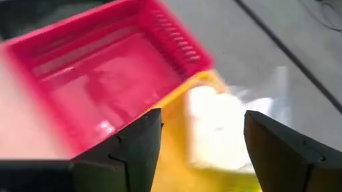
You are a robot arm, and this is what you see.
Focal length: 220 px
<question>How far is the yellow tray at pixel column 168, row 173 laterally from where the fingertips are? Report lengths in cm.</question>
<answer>2.4 cm left.</answer>
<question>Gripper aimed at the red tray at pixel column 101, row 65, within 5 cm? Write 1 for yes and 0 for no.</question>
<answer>0</answer>
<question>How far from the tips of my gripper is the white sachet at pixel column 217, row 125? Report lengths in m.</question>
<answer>0.079 m.</answer>
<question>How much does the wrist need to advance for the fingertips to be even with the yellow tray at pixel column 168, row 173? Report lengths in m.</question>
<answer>0.074 m.</answer>
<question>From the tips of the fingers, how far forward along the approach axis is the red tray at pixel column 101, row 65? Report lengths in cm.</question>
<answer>13.9 cm.</answer>
